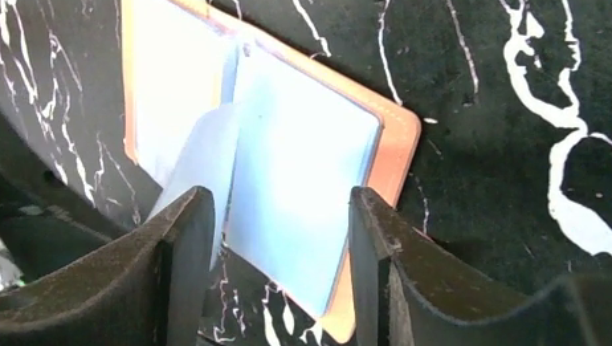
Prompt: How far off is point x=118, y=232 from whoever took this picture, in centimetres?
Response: approximately 21.9 centimetres

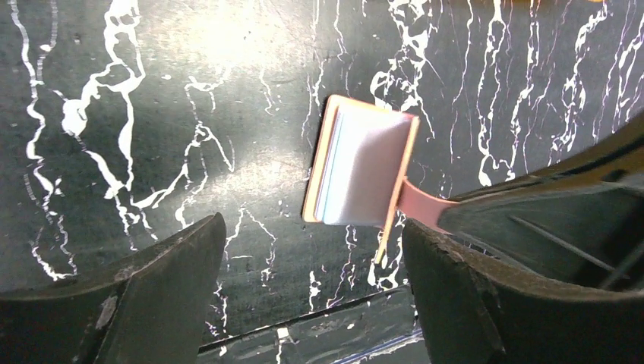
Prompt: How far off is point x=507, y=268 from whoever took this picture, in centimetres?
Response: approximately 9.0 centimetres

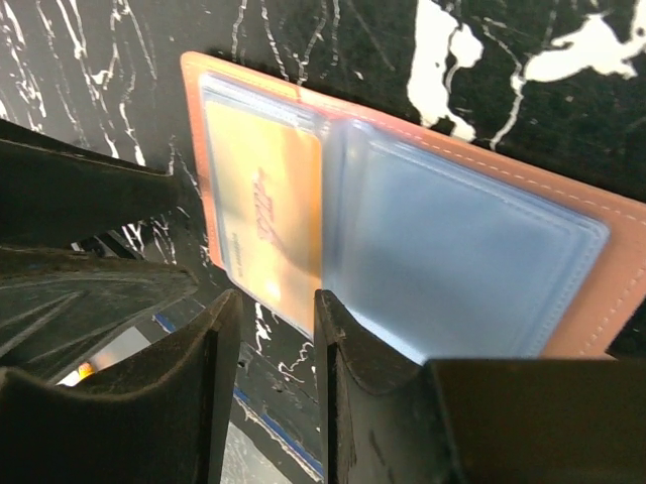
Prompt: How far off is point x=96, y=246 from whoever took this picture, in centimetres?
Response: approximately 35.1 centimetres

